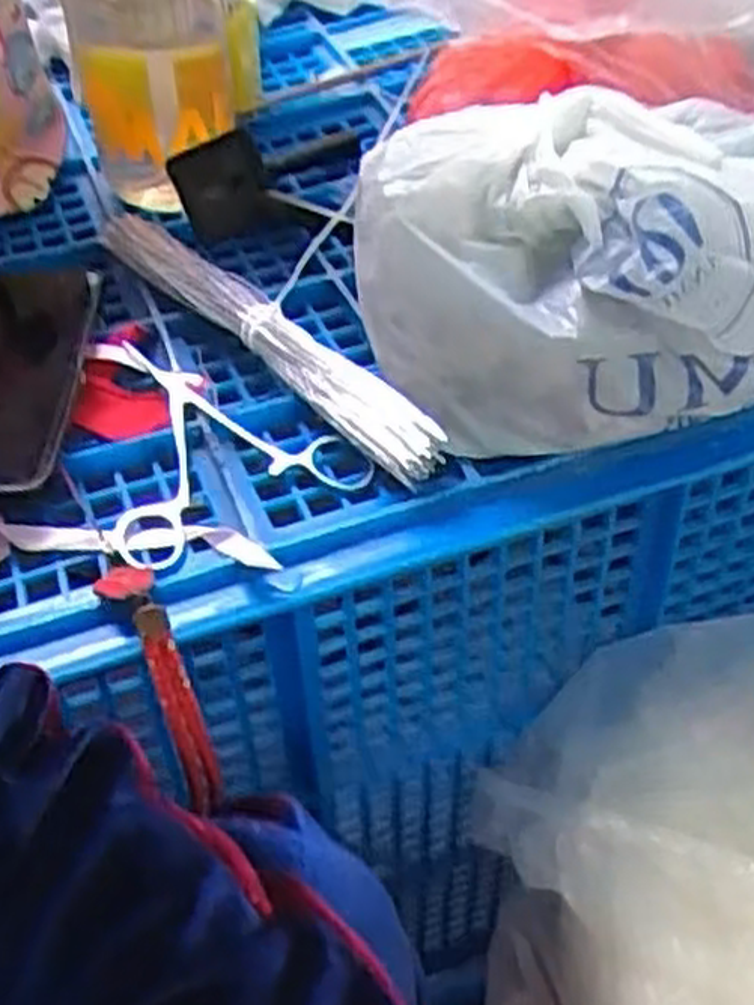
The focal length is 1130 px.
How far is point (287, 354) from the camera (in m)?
0.529
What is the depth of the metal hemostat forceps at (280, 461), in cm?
50.1
